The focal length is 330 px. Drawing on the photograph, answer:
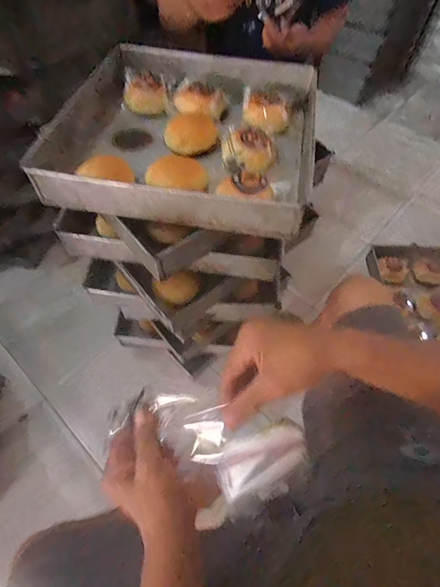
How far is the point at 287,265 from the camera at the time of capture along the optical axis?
4.309 feet

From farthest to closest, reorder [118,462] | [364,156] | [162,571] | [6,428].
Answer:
[364,156], [6,428], [118,462], [162,571]

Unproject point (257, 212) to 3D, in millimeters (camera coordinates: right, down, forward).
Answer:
(51, -111, 447)

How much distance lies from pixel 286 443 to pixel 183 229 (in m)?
0.389

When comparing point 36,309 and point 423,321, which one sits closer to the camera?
point 423,321

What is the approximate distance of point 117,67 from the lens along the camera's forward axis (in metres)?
0.649

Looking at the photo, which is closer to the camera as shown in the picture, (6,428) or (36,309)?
(6,428)

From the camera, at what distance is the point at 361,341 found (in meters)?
0.334

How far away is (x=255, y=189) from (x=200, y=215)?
93 mm

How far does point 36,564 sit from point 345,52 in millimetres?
2262

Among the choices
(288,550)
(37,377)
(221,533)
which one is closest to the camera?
(288,550)

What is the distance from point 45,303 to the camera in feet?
3.712

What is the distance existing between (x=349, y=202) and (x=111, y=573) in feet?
4.483

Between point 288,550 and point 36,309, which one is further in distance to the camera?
point 36,309

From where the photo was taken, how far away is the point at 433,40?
168.0cm

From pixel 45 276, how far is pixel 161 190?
925 millimetres

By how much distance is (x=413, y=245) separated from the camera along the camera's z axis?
1.112 m

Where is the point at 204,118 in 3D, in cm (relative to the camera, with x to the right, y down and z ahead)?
(-2.6, -30.3, 56.6)

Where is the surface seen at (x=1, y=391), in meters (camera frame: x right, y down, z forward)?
(-0.612, 0.273, 0.914)

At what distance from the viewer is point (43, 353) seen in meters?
1.041

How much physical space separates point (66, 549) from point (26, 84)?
1.250 metres

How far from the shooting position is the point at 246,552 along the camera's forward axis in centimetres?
44.0

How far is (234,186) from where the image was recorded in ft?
1.577
